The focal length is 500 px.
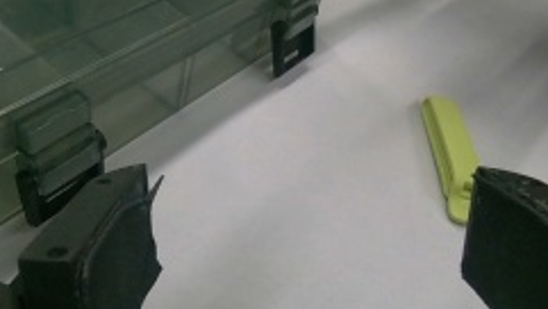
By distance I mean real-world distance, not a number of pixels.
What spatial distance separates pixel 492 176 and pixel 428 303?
0.088 meters

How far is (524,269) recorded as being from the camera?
0.279 ft

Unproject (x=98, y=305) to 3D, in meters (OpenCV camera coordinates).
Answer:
(-0.026, 0.022, 0.070)

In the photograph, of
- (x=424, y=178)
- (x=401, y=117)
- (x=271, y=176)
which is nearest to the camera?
(x=271, y=176)

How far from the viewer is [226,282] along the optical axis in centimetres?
15.5

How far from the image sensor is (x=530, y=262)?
0.274ft

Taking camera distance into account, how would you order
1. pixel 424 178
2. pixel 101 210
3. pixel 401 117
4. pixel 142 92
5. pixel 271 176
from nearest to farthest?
pixel 101 210 < pixel 142 92 < pixel 271 176 < pixel 424 178 < pixel 401 117

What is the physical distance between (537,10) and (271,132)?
0.771ft

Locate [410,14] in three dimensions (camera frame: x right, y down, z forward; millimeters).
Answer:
(78, -79, 290)

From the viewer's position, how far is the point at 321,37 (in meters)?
0.254

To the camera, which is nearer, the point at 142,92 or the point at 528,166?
the point at 142,92

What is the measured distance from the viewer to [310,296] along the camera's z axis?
0.160 m

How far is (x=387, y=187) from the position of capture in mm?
200

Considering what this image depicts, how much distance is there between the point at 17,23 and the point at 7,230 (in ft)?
0.278

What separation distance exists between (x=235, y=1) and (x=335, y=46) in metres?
0.089

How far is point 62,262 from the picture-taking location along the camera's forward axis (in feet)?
0.210

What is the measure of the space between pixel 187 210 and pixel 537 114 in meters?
0.194

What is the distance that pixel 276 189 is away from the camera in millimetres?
185

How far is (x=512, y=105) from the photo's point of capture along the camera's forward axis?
0.856 ft

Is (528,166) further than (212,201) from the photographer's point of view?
Yes

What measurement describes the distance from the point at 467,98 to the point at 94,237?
223 millimetres

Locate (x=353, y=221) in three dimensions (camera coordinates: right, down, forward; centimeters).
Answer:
(3.0, 2.5, 18.4)

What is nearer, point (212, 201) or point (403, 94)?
point (212, 201)
